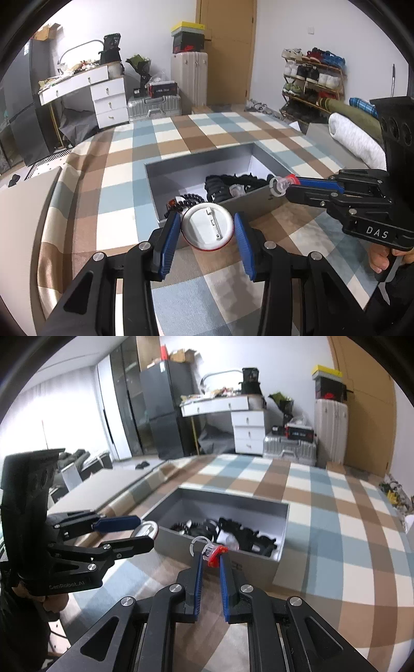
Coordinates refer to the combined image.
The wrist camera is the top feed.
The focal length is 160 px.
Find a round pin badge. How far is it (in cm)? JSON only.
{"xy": [207, 226], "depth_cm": 12.1}
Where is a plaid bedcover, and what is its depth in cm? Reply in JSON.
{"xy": [124, 181], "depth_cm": 26.0}
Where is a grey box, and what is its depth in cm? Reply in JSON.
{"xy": [261, 201], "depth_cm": 18.6}
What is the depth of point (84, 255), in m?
0.14
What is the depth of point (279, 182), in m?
0.15
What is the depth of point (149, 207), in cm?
22.2
